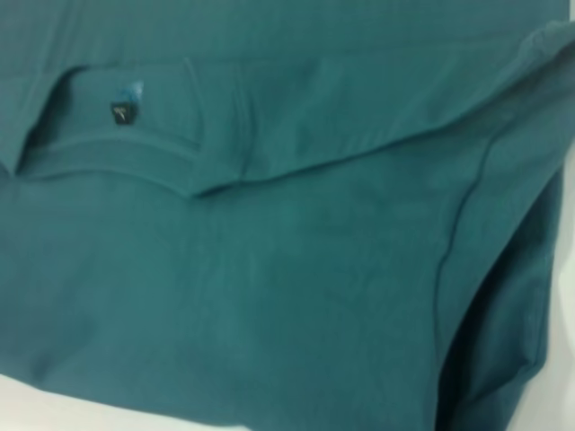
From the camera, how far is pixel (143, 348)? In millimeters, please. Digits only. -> 294
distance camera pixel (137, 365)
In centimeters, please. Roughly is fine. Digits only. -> 29
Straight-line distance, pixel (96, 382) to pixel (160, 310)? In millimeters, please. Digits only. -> 52
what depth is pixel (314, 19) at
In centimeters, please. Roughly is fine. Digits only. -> 33
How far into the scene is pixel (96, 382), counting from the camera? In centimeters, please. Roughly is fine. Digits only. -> 30
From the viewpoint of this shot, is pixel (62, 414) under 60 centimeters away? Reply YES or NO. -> YES.
